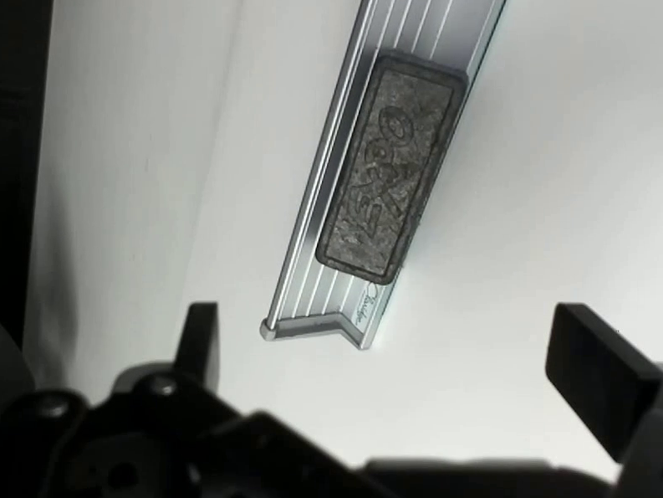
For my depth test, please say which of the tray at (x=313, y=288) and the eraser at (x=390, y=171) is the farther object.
the tray
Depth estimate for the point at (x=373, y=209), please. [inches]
about 14.3 inches
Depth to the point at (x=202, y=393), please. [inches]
about 4.4 inches
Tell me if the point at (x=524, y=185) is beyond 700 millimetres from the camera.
no
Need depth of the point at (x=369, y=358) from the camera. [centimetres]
about 44.5 centimetres
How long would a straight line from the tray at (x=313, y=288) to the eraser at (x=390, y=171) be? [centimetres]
about 10.6 centimetres
